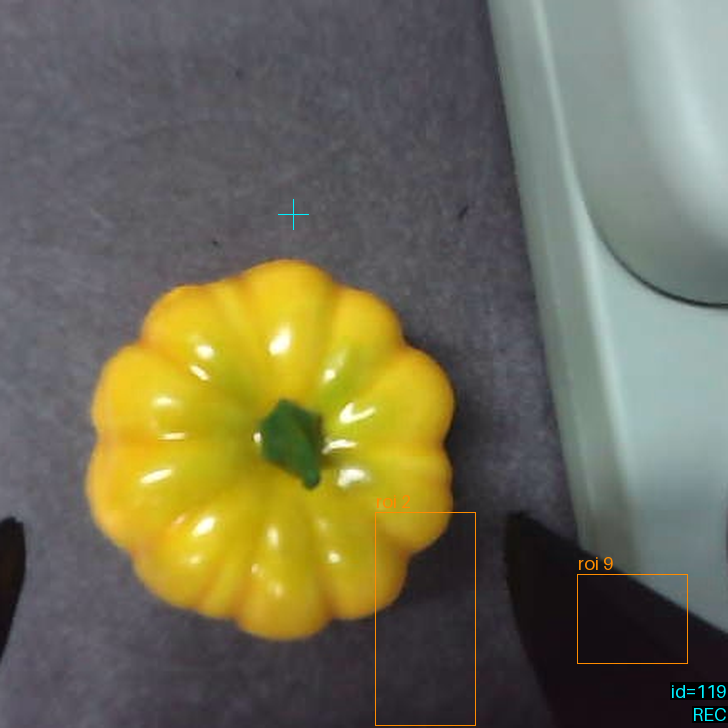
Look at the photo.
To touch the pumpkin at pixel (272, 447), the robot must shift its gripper 0.1 centimetres to the right, 0.4 centimetres up and 2.6 centimetres forward.
